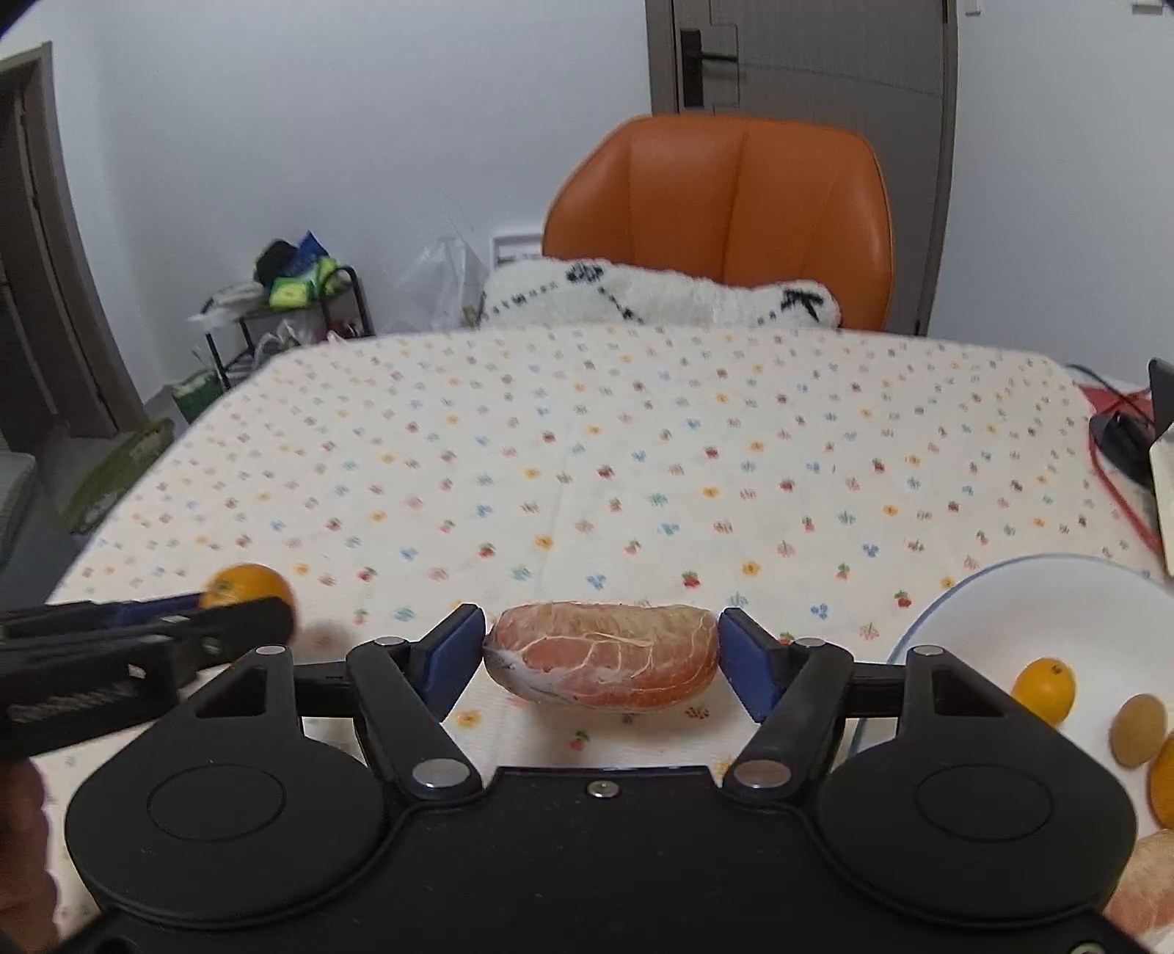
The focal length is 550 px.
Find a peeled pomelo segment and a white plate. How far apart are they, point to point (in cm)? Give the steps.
Peeled pomelo segment: pixel (602, 655), depth ≈ 12.4 cm
White plate: pixel (1028, 588), depth ≈ 15.1 cm
Gap across the image ≈ 15.3 cm
Depth gap = 15.1 - 12.4 = 2.7 cm
Straight-line distance = sqrt(gap across the image^2 + depth gap^2) = sqrt(15.3^2 + 2.7^2) = 15.5 cm
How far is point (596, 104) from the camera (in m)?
1.257
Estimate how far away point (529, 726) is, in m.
0.170
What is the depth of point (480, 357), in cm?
38.8
